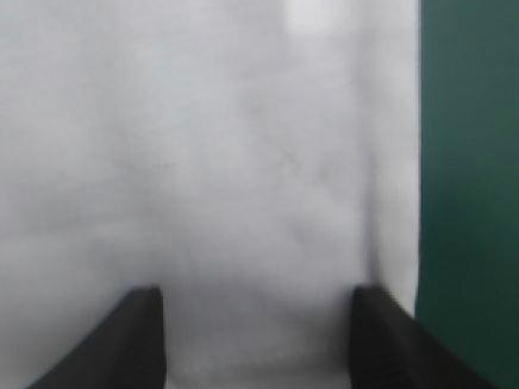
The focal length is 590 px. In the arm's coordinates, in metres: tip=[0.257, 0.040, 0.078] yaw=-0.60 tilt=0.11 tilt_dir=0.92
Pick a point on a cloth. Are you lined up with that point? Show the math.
Cloth: at (117, 105)
Where the gripper would land: (252, 330)
Error right in the image ≈ -0.027 m
Error up in the image ≈ 0.046 m
Image right, in the arm's axes = (cos(yaw), sin(yaw)) = (cos(-0.60), sin(-0.60)) = (0.825, -0.565)
Image up, in the arm's axes = (-sin(yaw), cos(yaw)) = (0.565, 0.825)
Move = error right · image right + error up · image up = -0.027 · (0.825, -0.565) + 0.046 · (0.565, 0.825) = (0.004, 0.053) m
New position = tip + move = (0.257, 0.040) + (0.004, 0.053) = (0.261, 0.093) m
Distance to move = √(0.004² + 0.053²) = 0.053 m
Lined up (within 0.02 m)? 0.053 ≥ 0.02, so no
